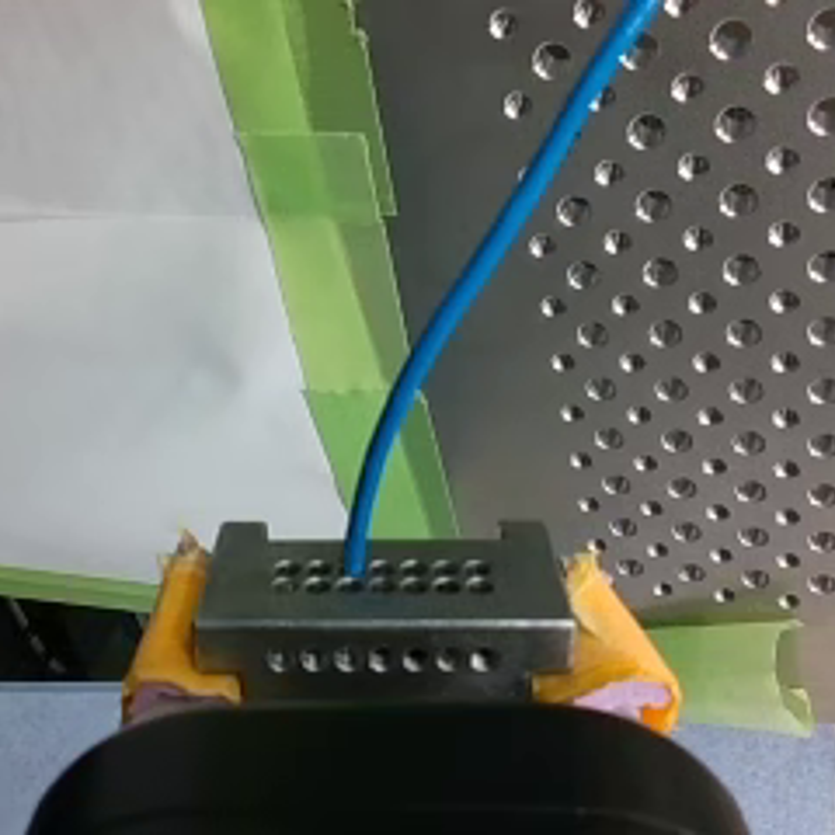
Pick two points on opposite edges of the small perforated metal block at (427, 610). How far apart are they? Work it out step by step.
Actual size ≈ 4.0 cm
Opposite edges: (200, 610), (568, 610)
Size in pixels = 568 − 200 = 368 px
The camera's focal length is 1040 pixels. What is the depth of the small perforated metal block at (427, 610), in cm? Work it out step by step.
Distance = focal length × actual size ÷ size in pixels = 1040 × 4.0 ÷ 368 = 11.3 cm
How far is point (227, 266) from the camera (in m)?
0.330
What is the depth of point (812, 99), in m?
0.234
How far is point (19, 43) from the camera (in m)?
0.304
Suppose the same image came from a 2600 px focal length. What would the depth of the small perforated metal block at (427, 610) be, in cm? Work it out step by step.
Distance = focal length × actual size ÷ size in pixels = 2600 × 4.0 ÷ 368 = 28.3 cm
